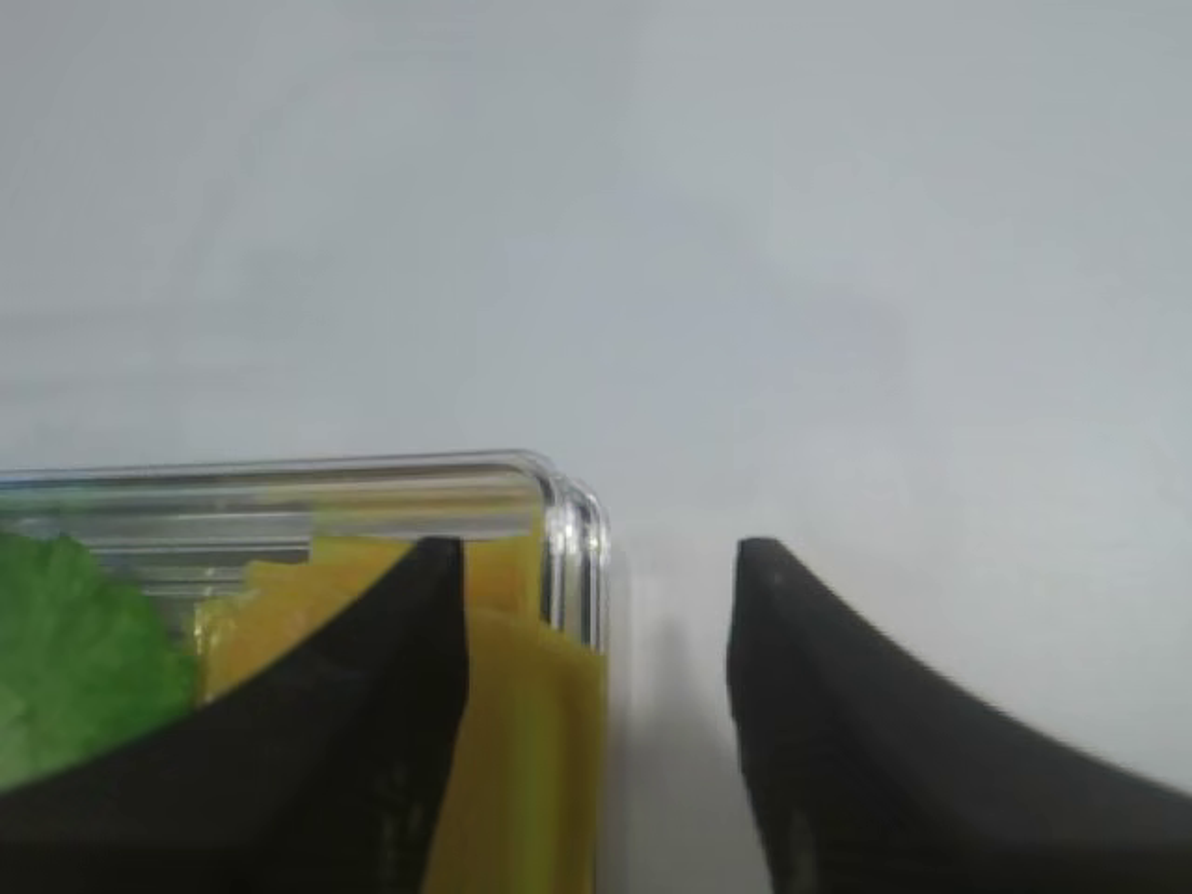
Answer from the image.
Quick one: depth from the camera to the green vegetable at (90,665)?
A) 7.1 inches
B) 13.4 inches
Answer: A)
